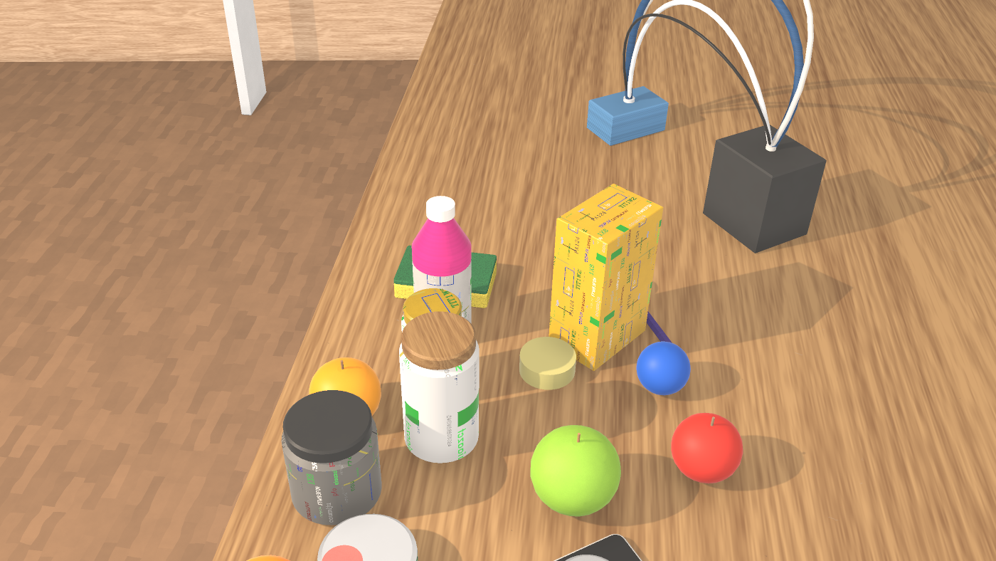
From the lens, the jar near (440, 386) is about 86 cm away.
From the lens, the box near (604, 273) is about 96 cm away.
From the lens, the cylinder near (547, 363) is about 102 cm away.
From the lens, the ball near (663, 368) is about 98 cm away.
